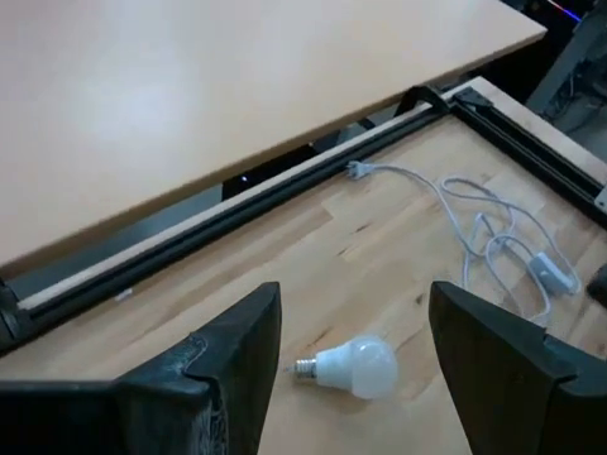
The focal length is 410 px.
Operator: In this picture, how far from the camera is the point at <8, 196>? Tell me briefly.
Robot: Approximately 17.8 inches.
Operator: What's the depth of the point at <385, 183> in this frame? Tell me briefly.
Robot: About 23.7 inches.
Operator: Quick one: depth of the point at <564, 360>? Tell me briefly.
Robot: Depth: 2.4 inches.
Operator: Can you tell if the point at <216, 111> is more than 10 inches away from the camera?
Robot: Yes.
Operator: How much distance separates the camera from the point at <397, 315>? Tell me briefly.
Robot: Depth: 18.5 inches.
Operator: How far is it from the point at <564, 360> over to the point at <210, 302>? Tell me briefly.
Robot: Roughly 15.9 inches in a straight line.
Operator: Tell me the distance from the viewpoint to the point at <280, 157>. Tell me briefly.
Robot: Maybe 24.5 inches.
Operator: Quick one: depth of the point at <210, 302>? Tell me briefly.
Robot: 17.2 inches.
